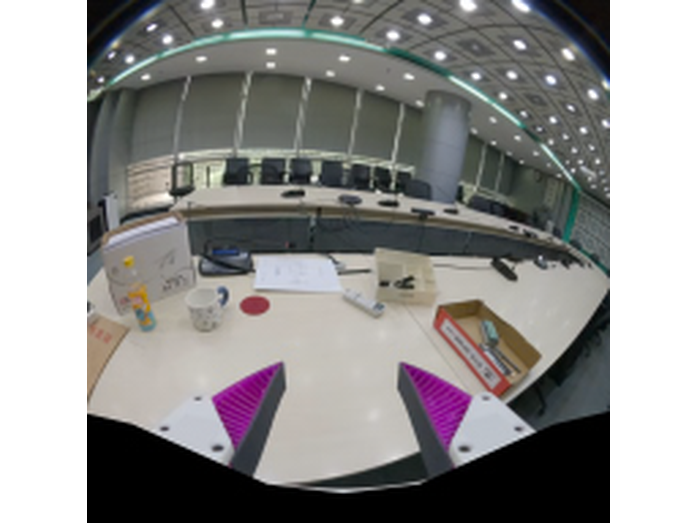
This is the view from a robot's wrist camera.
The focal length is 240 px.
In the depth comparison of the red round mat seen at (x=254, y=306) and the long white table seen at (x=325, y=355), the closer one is the long white table.
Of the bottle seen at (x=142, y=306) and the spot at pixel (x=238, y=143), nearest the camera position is the bottle seen at (x=142, y=306).
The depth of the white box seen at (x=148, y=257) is 50 cm.
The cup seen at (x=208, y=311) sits 50 cm from the camera.
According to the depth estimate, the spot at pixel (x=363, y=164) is 569 cm from the camera.
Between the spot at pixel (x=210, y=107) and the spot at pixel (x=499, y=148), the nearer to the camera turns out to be the spot at pixel (x=210, y=107).
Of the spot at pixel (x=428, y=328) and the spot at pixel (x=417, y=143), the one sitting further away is the spot at pixel (x=417, y=143).
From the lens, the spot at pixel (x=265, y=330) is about 57 cm away.
